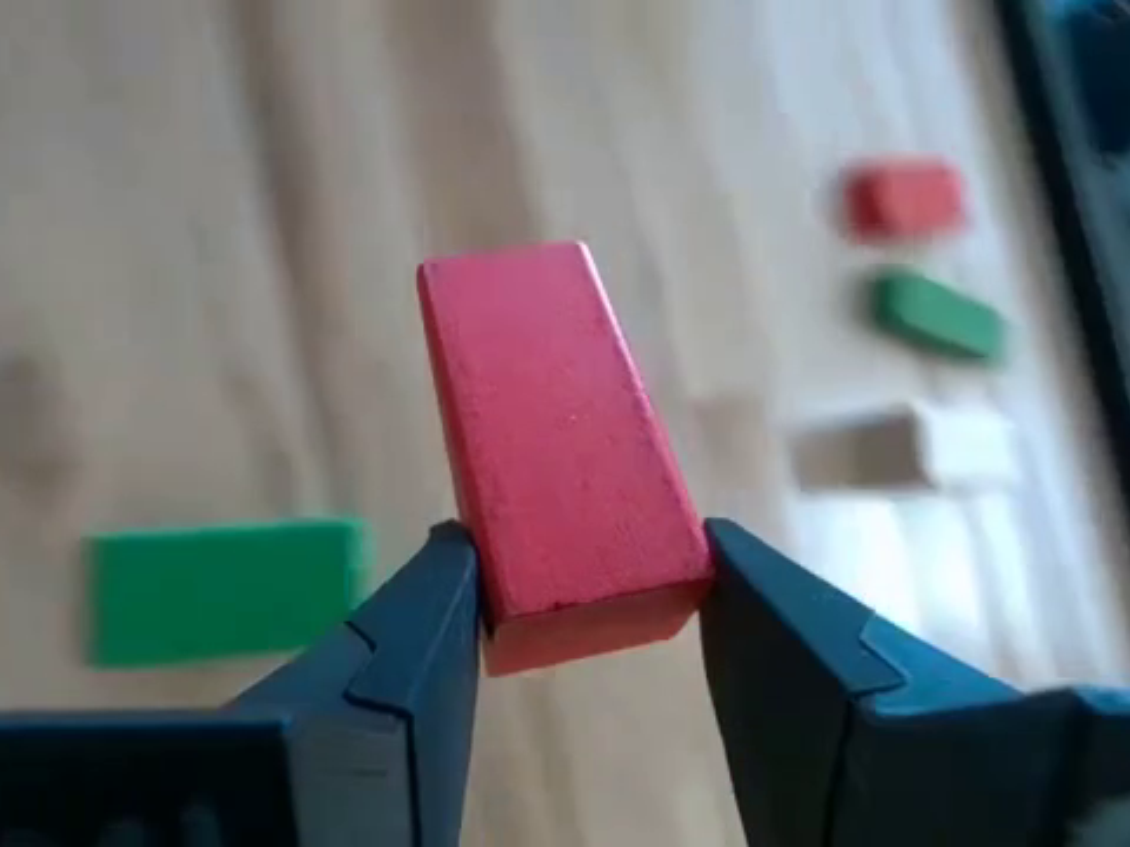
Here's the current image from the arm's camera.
[request] To drag the red block seen at x=575, y=504 away from the green block seen at x=208, y=591, should I pull it rightward in the picture?
[reply] yes
[request] In a list sorted by increasing x-coordinate, would an object exactly at the image centre come before or after the green block seen at x=208, y=591?
[reply] after
[request] With +z pointing forward from the camera, does the red block seen at x=575, y=504 have the greater z coordinate compared with the green block seen at x=208, y=591?
[reply] no
